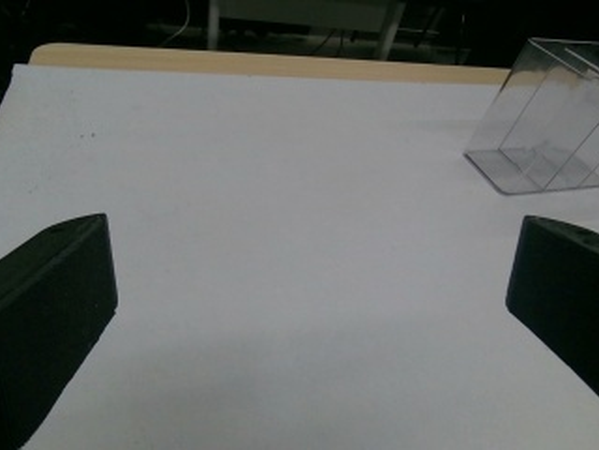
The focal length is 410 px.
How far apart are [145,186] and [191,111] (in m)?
0.098

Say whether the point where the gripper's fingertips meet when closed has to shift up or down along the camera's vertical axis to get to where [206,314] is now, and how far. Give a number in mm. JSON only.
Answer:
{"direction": "down", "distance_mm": 38}

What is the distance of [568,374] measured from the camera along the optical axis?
22.2cm

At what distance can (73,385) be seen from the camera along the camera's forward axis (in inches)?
6.64

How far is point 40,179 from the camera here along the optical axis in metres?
0.246

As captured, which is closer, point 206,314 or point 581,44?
point 206,314

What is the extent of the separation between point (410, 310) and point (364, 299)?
0.027 metres

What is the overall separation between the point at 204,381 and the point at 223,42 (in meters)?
1.945

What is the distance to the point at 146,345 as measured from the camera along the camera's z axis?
0.187m

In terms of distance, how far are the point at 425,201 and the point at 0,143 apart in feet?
0.978

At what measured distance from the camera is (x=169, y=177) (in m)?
0.269

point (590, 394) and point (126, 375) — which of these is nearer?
point (126, 375)

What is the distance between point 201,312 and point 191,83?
0.238 metres

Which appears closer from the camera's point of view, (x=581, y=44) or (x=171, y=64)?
(x=581, y=44)

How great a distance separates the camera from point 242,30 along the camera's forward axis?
1.948m

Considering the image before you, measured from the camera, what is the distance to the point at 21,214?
22.4 cm

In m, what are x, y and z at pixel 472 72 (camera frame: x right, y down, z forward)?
(0.240, -0.212, 0.570)

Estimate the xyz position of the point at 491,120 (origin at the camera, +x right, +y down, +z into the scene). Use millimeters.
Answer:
(158, -86, 339)

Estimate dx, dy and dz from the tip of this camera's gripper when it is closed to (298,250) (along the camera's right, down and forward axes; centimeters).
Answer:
(-0.6, 0.8, 13.4)

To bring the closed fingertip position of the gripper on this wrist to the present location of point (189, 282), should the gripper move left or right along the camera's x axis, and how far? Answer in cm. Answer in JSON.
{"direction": "left", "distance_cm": 6.4}

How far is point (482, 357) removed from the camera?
0.722 feet

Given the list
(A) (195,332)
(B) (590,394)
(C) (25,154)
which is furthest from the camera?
(C) (25,154)

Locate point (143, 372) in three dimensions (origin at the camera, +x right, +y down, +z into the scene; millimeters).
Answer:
(-70, 66, 178)

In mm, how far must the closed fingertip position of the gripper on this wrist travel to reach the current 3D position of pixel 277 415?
100

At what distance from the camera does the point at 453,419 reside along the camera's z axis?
0.192 m

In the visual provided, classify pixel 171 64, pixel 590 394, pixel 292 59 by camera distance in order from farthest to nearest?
pixel 292 59 → pixel 171 64 → pixel 590 394

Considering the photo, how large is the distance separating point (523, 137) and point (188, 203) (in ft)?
0.830
